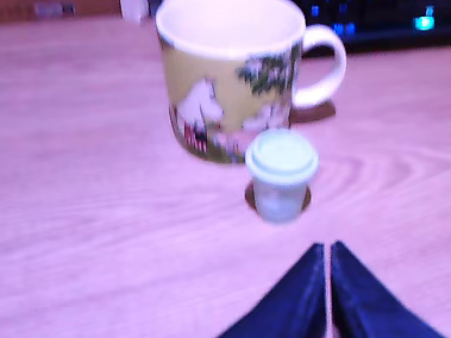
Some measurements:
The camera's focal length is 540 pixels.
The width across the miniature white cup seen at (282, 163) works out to 3.3 centimetres.
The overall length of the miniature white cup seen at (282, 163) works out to 4.8 centimetres.
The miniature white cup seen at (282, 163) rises 4.0 centimetres from the tabletop.
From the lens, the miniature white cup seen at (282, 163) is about 26.3 centimetres away.
